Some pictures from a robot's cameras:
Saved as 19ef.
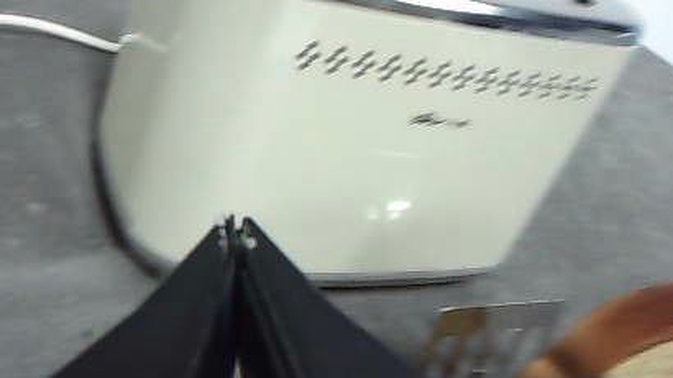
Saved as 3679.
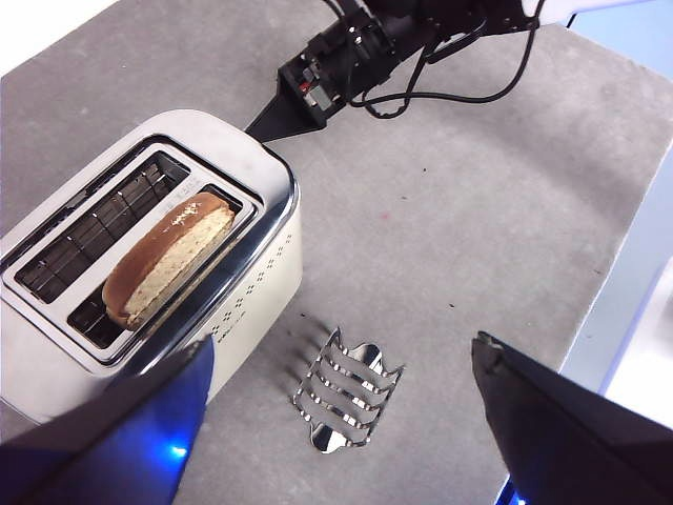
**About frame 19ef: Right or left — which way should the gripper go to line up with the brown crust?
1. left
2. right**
2

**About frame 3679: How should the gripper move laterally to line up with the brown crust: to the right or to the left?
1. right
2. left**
2

